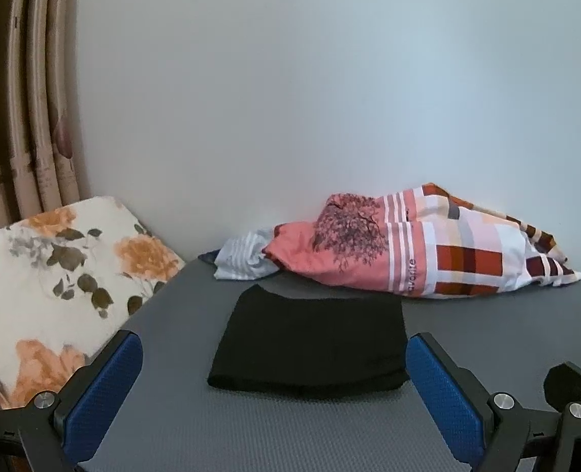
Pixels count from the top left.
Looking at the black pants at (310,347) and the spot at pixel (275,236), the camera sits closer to the black pants at (310,347).
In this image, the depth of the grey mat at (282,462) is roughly 0.30 m.
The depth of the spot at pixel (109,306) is 0.54 m.
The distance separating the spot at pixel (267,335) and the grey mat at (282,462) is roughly 0.21 m.
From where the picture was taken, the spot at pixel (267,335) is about 0.48 m away.
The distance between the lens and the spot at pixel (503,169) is 0.65 m.
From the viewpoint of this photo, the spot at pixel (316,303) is 0.54 m away.
